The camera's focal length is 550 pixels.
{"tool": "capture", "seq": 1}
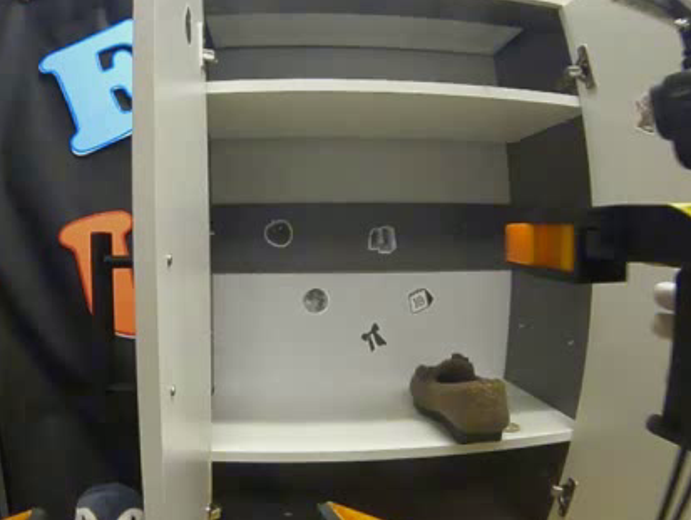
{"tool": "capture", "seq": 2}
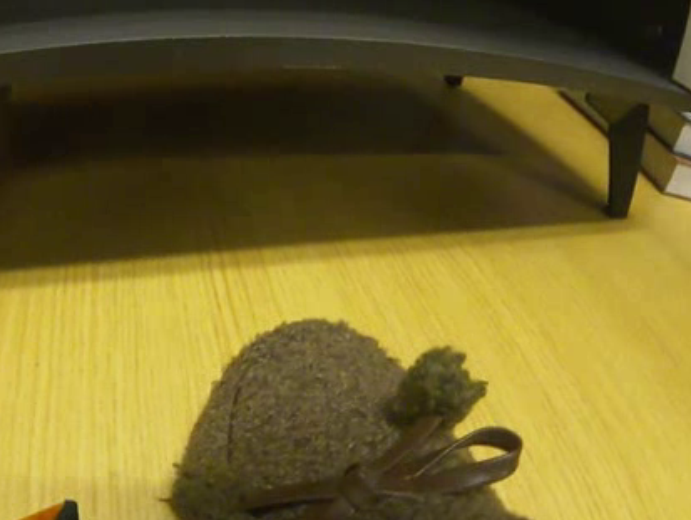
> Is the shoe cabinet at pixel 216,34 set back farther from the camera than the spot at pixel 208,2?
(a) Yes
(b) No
b
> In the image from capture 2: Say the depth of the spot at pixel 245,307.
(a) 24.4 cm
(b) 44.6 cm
a
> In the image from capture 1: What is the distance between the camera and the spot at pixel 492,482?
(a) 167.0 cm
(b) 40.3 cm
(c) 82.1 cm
c
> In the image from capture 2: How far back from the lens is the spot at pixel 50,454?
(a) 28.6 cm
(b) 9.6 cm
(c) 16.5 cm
c
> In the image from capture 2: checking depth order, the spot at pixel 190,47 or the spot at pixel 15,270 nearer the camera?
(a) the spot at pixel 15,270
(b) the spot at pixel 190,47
b
